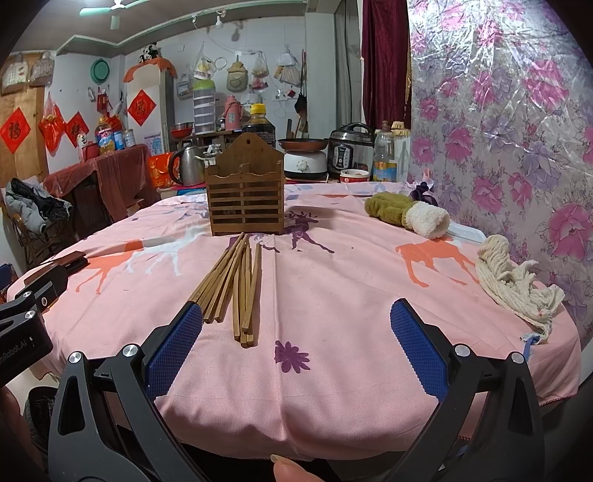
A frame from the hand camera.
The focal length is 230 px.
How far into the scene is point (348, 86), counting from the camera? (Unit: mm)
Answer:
Point (348, 86) sits about 2036 mm away.
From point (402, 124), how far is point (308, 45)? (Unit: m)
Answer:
approx 1.963 m
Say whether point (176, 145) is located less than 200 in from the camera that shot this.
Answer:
yes
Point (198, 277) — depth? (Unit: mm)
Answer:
Estimated at 284 mm.
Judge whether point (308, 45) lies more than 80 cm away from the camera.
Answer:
yes
